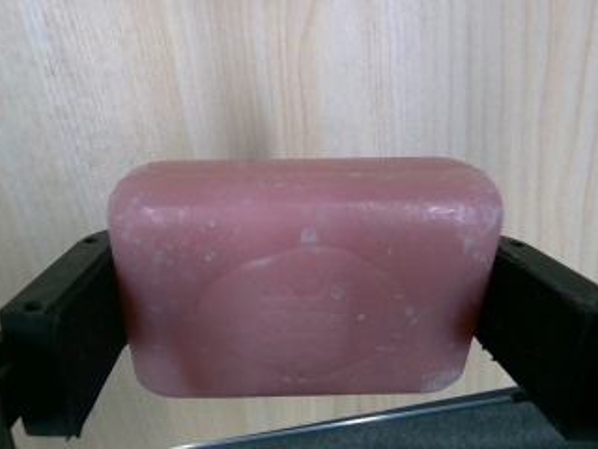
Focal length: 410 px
Q: Where along the depth axis is the pink soap at (x=307, y=275), counting from the camera? Answer in a sentence.
A: The pink soap at (x=307, y=275) sits about 3.1 in away.
Q: Where along the depth axis is the point at (x=309, y=202), counting from the camera? Answer in a sentence.
A: The point at (x=309, y=202) sits about 2.9 in away.
Q: Where along the depth axis is the point at (x=434, y=23), counting from the camera? Answer in a sentence.
A: The point at (x=434, y=23) sits about 6.6 in away.
Q: Where along the depth axis is the point at (x=96, y=100), counting from the camera? Answer in a sentence.
A: The point at (x=96, y=100) sits about 6.1 in away.
Q: Where along the depth axis is the point at (x=88, y=45), counting from the camera? Answer in a sentence.
A: The point at (x=88, y=45) sits about 5.8 in away.
Q: Where along the depth axis is the point at (x=174, y=178), counting from the camera? Answer in a sentence.
A: The point at (x=174, y=178) sits about 2.9 in away.
Q: If I'm looking through this camera, how far away is the point at (x=428, y=420)? Tell me briefly.
A: Somewhere near 9.2 in.
Q: In this picture, how far from the camera is the point at (x=195, y=429)? Tell me briefly.
A: Roughly 8.4 in.
